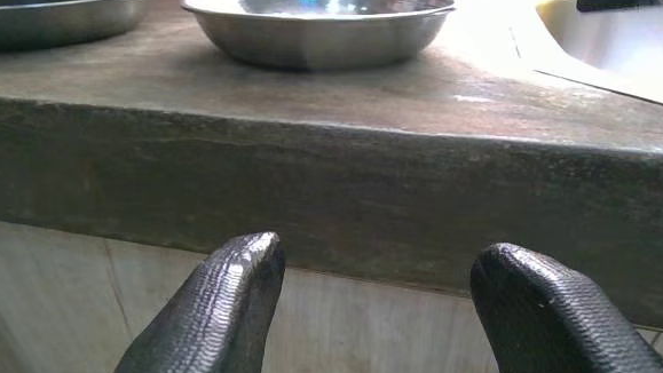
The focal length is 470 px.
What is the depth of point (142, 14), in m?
0.36
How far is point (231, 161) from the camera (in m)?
0.21
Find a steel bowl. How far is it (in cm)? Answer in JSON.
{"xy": [314, 28], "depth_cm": 22.0}
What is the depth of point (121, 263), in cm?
29.9
